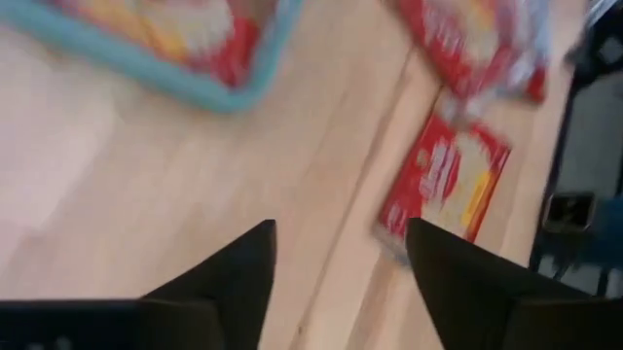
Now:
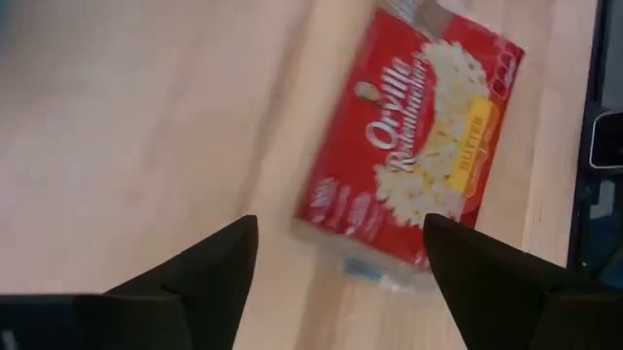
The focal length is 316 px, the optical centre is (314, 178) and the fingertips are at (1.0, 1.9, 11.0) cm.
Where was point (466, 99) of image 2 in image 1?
[476, 171]
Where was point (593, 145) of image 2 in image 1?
[548, 214]
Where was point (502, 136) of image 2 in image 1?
[494, 196]
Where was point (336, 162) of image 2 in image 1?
[400, 196]
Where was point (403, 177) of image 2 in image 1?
[436, 211]
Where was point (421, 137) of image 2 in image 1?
[448, 189]
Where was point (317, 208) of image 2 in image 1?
[389, 221]
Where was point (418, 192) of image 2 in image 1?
[443, 221]
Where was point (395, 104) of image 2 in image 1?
[436, 168]
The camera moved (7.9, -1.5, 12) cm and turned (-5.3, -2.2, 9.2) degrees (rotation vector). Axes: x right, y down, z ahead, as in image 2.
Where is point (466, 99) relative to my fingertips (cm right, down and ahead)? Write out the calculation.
Same point in image 1: (476, 171)
Lens distortion: small
With the camera's turn undone = (476, 171) rotated by (5.3, 2.2, -9.2) degrees = (488, 114)
Shift in x = 488 − 466 = 22 px
Pixels from centre = 488 − 314 = 174 px
Depth = (focal length × move right − pixels from centre × move ahead) / shift = (316 × 7.9 − 174 × 12) / 22 = (2496.4 − 2088) / 22 = 408.4 / 22 = 18.6 cm
Right of the camera ≈ 9.1 cm
Down from the camera ≈ -4.7 cm
From the fingertips = (right, down, depth) − fingertips = (9.1, -4.7, 18.6) − (1.0, 1.9, 11.0) = (8.1, -6.6, 7.6) cm
Between the fingers? no
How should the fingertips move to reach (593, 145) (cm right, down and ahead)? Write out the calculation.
Same point in image 1: (548, 214)
Lens distortion: small, but the parallax is too slight for a reliable depth
Depth by eye ≈ 22.7 cm
Right of the camera ≈ 20.3 cm
Down from the camera ≈ -2.4 cm
From the fingertips = (right, down, depth) − fingertips = (20.3, -2.4, 22.7) − (1.0, 1.9, 11.0) = (19.3, -4.3, 11.7) cm
Between the fingers? no
